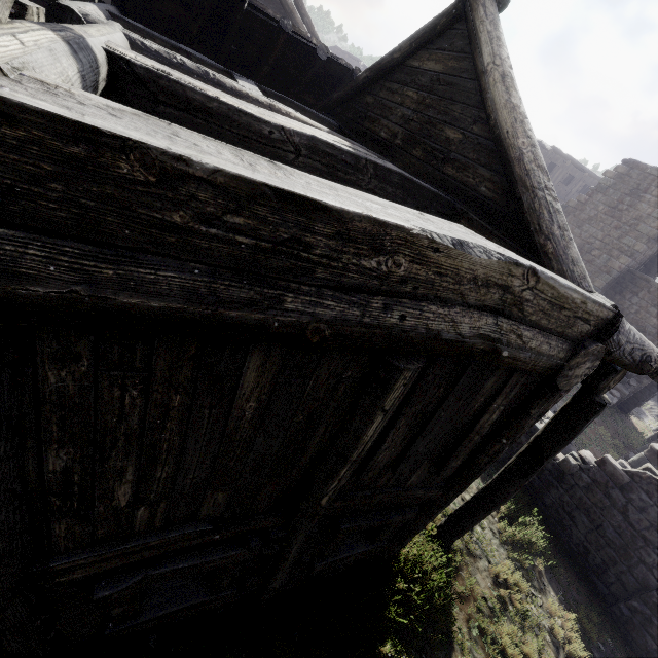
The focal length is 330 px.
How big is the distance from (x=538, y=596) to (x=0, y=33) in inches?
465

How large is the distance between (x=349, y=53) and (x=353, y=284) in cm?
6359

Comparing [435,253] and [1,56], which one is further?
[435,253]

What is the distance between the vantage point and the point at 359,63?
5025cm

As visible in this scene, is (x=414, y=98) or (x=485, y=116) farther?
(x=414, y=98)

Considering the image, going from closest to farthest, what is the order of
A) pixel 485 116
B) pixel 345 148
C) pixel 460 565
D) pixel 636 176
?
pixel 345 148 → pixel 485 116 → pixel 460 565 → pixel 636 176

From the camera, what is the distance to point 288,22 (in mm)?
6309

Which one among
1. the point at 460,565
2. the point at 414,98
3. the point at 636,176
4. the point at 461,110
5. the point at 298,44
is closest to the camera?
the point at 461,110

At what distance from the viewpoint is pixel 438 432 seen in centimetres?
346

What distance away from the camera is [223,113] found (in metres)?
2.96

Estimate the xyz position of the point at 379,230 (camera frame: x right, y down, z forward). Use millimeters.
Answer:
(254, -491, 1645)

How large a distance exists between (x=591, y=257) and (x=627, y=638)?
18.4 metres

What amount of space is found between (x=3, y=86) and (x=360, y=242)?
1.35m

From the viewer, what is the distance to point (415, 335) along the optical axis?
6.95ft

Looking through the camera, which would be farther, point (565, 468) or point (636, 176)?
point (636, 176)

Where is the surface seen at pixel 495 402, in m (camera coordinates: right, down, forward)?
(1.69, 0.75, 3.35)

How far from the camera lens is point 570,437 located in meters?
5.17

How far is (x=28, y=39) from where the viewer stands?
4.49 ft

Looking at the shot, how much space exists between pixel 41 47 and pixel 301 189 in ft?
4.15

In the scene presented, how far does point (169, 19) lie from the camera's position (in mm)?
6719

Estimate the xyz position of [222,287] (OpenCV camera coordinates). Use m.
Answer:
(-0.49, -0.19, 1.50)

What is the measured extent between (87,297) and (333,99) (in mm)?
8654

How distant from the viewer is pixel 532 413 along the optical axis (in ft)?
12.4
